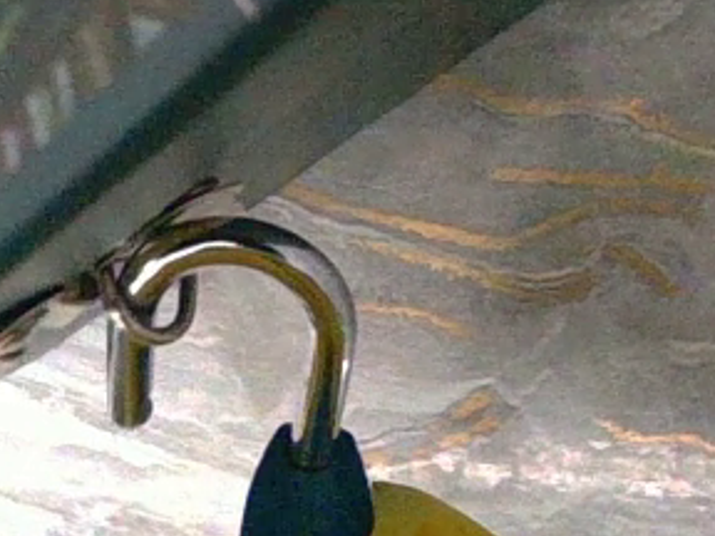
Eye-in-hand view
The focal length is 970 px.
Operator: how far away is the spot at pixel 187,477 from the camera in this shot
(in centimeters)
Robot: Somewhere near 15.1 cm.
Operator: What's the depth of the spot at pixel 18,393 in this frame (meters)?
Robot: Looks like 0.164 m.
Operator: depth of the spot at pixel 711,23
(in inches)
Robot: Somewhere near 3.8 in.
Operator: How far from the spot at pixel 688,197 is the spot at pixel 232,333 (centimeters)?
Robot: 6.5 cm
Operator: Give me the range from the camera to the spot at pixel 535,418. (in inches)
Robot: Estimated at 4.7 in.
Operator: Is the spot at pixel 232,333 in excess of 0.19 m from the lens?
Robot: no
